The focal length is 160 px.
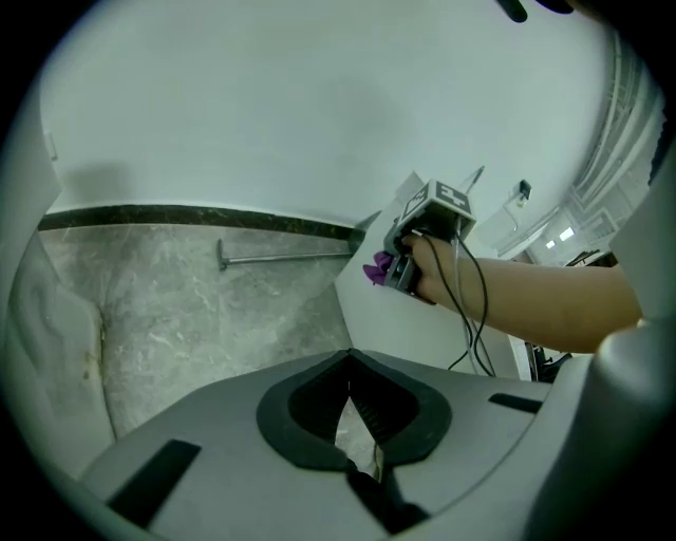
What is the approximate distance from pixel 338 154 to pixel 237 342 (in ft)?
2.229

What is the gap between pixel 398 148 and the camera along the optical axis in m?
0.497

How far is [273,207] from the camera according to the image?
0.580 metres

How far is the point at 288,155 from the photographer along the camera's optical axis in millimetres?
428

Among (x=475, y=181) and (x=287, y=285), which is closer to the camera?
(x=287, y=285)

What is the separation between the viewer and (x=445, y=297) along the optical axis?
183 mm

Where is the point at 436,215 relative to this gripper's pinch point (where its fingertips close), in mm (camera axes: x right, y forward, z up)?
(113, 77, 125)

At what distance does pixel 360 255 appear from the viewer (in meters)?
0.540

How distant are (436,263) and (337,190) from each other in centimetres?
54.8

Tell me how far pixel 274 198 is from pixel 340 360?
2.023 feet

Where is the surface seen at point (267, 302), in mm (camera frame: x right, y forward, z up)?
(-261, 510, -113)

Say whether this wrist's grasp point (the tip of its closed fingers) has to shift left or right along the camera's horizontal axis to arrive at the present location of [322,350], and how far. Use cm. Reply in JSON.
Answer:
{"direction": "left", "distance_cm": 8.3}

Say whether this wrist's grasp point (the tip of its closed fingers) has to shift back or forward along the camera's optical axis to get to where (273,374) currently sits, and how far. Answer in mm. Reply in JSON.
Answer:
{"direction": "back", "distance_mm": 37}

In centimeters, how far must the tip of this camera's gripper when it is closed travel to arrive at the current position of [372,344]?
45.2

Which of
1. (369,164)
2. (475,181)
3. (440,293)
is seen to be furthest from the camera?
(475,181)

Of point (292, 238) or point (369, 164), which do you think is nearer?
point (369, 164)

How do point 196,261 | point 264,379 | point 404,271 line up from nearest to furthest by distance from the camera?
point 264,379 → point 404,271 → point 196,261

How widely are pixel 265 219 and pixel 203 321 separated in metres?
0.444

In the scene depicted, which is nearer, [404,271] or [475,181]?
[404,271]

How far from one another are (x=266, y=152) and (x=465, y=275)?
1.876ft

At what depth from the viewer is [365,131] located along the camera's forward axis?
42.1 cm

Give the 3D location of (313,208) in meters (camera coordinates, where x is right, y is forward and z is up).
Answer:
(-0.133, 0.657, 0.262)

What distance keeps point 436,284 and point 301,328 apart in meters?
0.468

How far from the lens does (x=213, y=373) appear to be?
0.318m

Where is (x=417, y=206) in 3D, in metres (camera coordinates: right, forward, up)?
(0.097, 0.194, 0.084)

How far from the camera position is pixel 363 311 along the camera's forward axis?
0.538 meters

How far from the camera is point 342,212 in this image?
2.401 feet
